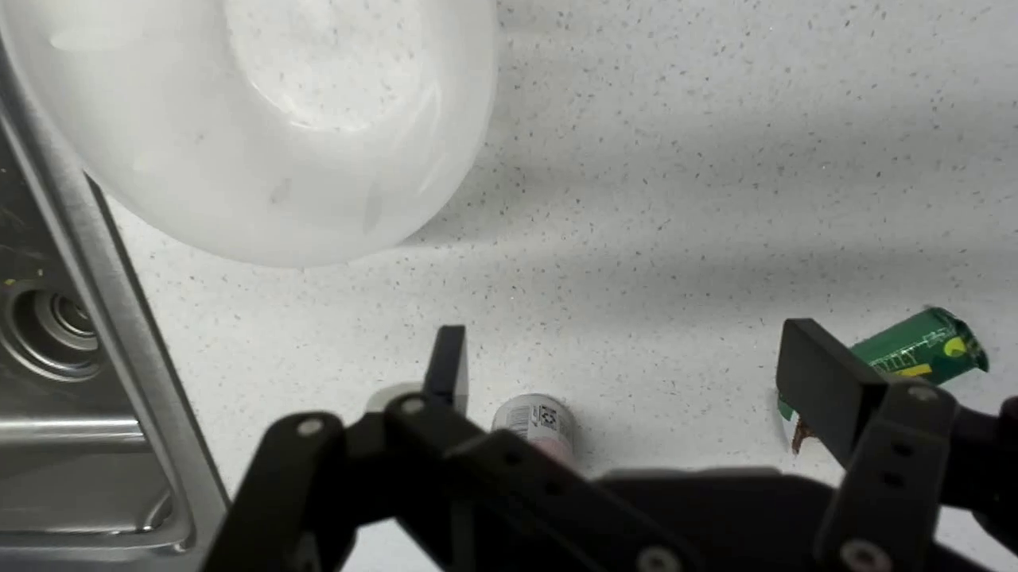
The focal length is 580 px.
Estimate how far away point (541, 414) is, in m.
0.380
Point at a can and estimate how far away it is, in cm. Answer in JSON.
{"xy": [524, 415], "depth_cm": 37.8}
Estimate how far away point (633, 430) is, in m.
0.411
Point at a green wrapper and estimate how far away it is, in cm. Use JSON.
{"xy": [926, 350], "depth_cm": 34.4}
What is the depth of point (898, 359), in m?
0.348
